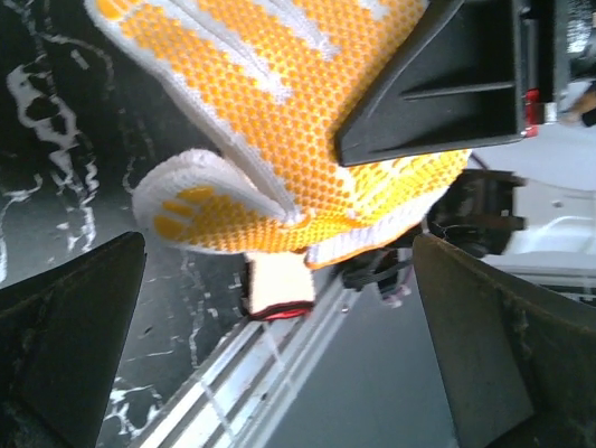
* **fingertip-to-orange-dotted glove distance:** 7.5 cm
